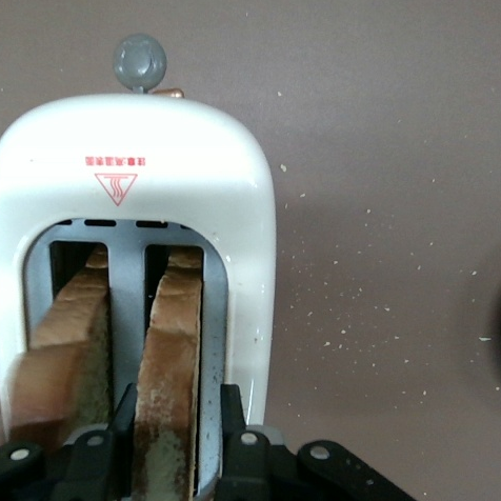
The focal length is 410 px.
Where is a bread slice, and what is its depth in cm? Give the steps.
Location: (164, 447)
Opposite edges: (139, 372), (197, 375)
Apparent size = sqrt((197 - 139)^2 + (375 - 372)^2) = 58 px
Physical size ≈ 1.8 cm
Distance from the camera = focal length * physical size / apparent size = 410 * 1.8 / 58 = 12.7 cm
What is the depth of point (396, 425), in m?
0.37
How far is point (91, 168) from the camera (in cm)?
16.1
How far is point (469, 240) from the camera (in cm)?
32.6
